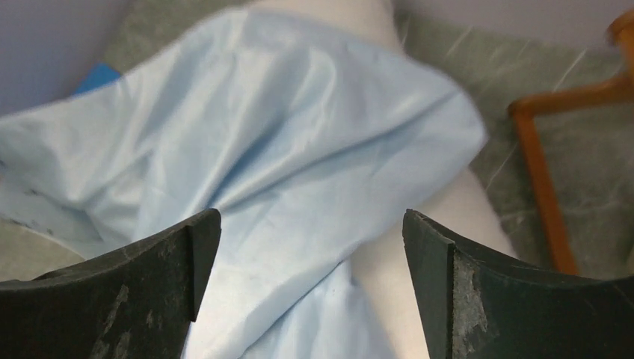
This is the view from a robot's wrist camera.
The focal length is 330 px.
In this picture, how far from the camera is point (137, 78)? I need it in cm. It's about 33.4 cm away.
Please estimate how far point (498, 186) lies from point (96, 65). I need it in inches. That's roughly 28.3 in.
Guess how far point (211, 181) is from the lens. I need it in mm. It's roughly 264 mm from the lens.
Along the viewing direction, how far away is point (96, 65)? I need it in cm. Close to 61.0 cm.
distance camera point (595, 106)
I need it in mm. 403 mm from the camera.
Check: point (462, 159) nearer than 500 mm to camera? yes
